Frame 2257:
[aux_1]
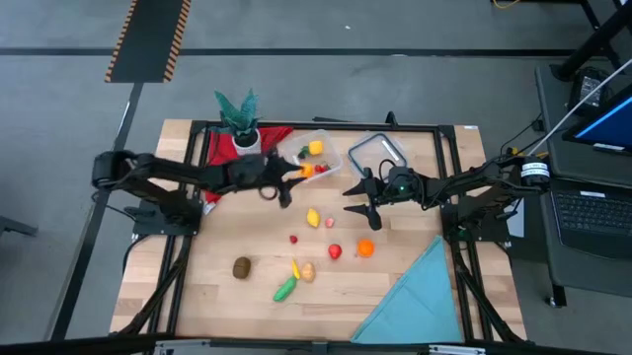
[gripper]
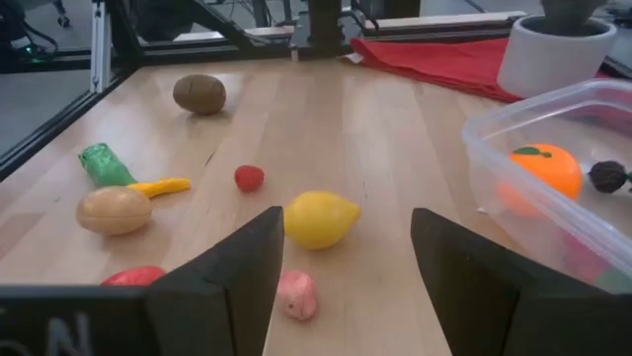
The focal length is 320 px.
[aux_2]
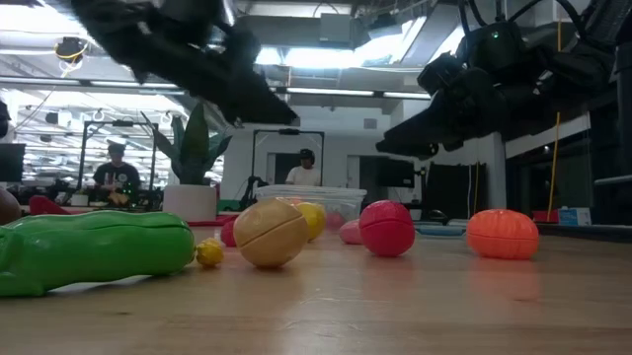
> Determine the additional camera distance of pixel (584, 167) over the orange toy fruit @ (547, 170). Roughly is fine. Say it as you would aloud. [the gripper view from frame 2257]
Seven centimetres
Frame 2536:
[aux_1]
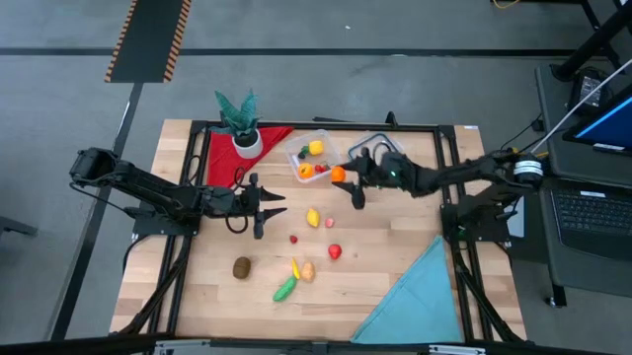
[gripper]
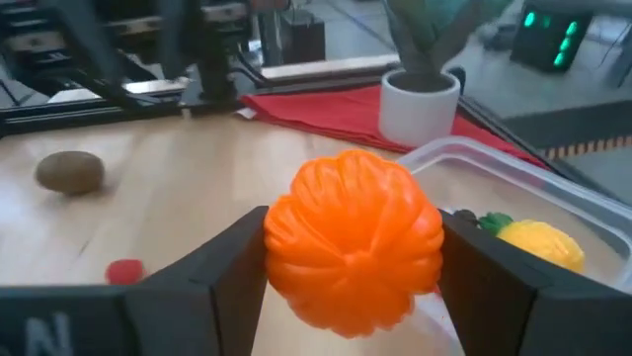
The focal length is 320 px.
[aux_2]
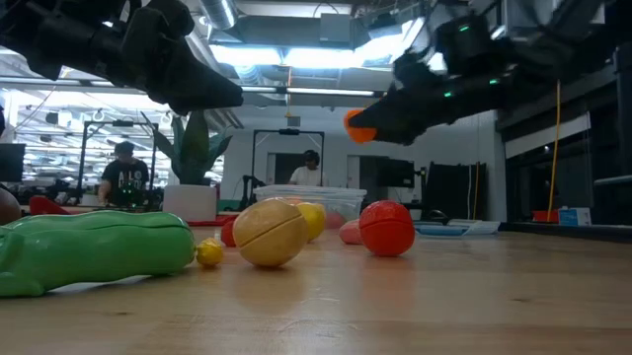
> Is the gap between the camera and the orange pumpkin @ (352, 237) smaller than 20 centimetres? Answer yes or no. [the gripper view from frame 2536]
Yes
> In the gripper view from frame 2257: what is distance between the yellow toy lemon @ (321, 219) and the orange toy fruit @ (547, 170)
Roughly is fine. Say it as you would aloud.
Sixteen centimetres
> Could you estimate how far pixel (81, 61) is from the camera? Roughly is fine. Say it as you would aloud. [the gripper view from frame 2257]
Sixty centimetres
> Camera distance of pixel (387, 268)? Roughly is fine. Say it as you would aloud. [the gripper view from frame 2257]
Twenty-three centimetres
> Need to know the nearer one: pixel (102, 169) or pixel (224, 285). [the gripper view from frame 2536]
Pixel (224, 285)
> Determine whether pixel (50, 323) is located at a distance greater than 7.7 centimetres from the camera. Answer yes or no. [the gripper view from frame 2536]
No
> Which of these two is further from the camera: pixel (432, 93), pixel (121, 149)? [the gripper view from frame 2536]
Pixel (121, 149)
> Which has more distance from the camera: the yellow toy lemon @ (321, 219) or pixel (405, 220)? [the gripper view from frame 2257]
Pixel (405, 220)
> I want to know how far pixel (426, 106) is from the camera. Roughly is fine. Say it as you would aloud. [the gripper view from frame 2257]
Forty centimetres
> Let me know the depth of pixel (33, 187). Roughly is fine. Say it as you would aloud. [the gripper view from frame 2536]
Forty centimetres
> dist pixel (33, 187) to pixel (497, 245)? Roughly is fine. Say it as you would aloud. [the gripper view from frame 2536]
Fifty-one centimetres
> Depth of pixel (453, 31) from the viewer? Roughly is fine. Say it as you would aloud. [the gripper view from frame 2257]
Fifty-five centimetres
